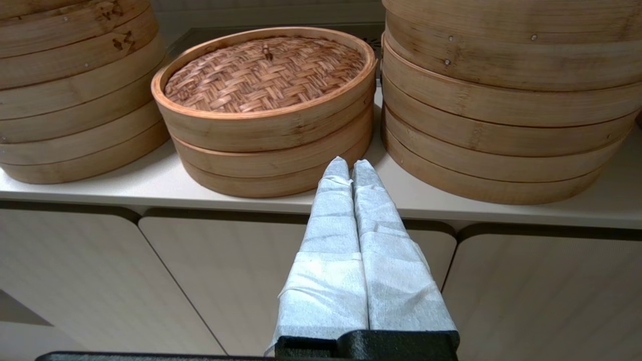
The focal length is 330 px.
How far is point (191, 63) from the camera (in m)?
0.422
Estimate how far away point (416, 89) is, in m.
0.322
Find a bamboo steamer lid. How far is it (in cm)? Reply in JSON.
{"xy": [259, 85], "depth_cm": 36.9}
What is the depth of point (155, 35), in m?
0.450
